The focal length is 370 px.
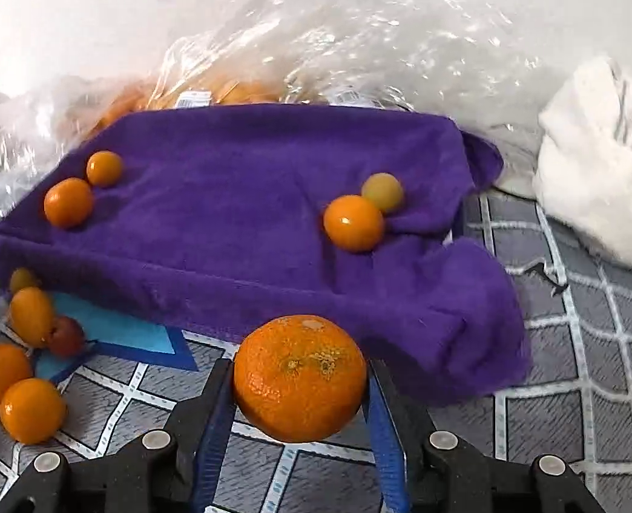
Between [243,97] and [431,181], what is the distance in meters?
0.23

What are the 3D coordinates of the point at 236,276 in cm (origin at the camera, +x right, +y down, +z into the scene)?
(-4.4, 1.1, 20.4)

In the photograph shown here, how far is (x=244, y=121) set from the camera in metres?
0.32

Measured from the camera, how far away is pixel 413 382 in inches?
5.59

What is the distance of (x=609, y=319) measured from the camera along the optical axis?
163mm

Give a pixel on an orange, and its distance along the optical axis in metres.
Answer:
[353, 223], 0.198 metres

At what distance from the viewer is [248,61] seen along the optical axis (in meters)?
0.38

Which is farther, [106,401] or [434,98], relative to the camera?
[434,98]

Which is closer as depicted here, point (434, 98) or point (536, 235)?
point (536, 235)

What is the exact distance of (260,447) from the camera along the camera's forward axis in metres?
0.14

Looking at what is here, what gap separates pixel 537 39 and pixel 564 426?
0.39 m

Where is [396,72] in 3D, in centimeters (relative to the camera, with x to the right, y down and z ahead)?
(8.0, -18.1, 33.0)

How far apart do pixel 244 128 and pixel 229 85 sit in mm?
89

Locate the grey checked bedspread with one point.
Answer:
(595, 347)

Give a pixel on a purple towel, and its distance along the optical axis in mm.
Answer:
(244, 238), 227 mm

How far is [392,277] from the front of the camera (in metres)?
0.19

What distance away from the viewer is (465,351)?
0.14 metres

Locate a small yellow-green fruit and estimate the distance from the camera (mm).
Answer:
(384, 191), 221 mm

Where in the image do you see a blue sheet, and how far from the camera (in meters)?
[123,332], 0.183 meters

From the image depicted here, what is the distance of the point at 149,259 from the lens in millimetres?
220

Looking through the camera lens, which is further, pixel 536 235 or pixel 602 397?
pixel 536 235

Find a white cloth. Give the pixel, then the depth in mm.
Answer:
[614, 178], 170 mm

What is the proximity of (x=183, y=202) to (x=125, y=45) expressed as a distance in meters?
0.35
